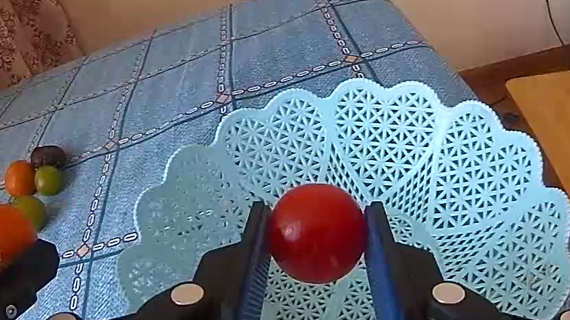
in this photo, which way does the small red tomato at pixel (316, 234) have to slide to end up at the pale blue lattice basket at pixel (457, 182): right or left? right
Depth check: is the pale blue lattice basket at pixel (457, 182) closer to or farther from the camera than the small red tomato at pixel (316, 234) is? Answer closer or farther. farther
